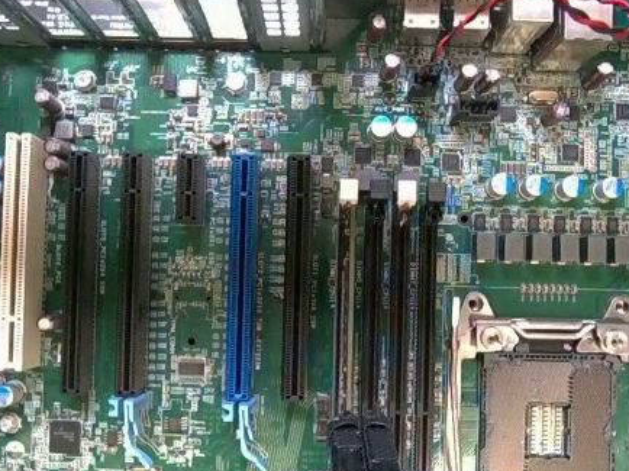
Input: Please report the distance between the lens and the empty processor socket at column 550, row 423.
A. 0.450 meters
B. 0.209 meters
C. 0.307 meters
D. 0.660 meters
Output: B
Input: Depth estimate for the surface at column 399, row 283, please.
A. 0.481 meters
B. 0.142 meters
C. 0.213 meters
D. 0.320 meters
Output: C
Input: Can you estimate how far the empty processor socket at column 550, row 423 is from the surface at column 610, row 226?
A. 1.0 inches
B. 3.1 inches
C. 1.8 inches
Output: B
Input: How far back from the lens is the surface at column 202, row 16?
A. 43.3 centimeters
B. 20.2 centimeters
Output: B
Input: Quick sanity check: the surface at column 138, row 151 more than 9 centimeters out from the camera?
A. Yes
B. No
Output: A
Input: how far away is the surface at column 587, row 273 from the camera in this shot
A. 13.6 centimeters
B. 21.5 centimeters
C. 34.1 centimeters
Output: B
